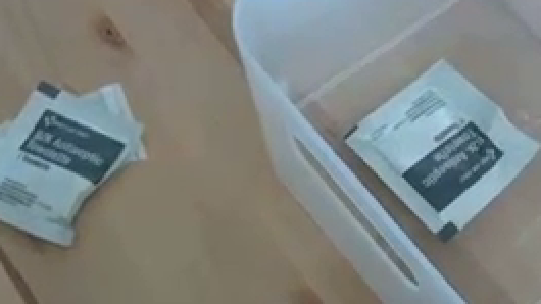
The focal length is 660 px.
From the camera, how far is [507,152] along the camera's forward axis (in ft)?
0.831

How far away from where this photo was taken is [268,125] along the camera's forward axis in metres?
0.233

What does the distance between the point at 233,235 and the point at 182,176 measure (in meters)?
0.031

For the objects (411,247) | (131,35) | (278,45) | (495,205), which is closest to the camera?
(411,247)

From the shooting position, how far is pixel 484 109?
26.2cm

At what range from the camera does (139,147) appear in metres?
0.263

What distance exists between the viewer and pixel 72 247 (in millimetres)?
247

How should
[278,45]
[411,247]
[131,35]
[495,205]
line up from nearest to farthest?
1. [411,247]
2. [278,45]
3. [495,205]
4. [131,35]

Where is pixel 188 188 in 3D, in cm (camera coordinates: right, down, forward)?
(-3.1, 1.5, 25.8)

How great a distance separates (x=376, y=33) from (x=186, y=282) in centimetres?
12.7

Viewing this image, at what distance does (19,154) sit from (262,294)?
0.358ft

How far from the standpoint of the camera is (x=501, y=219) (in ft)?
0.829

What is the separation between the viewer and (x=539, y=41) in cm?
28.7

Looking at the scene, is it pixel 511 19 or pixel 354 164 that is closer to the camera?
pixel 354 164

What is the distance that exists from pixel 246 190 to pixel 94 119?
66 millimetres

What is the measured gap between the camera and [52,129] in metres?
0.265

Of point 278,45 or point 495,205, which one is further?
point 495,205

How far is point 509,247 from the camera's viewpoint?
24.8cm

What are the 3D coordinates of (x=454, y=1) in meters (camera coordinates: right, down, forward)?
(0.079, -0.064, 0.294)

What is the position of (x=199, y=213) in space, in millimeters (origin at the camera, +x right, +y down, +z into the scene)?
(-27, 24, 253)

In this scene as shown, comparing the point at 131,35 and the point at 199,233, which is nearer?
the point at 199,233

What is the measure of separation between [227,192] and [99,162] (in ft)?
0.165

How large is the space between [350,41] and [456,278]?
0.102 metres
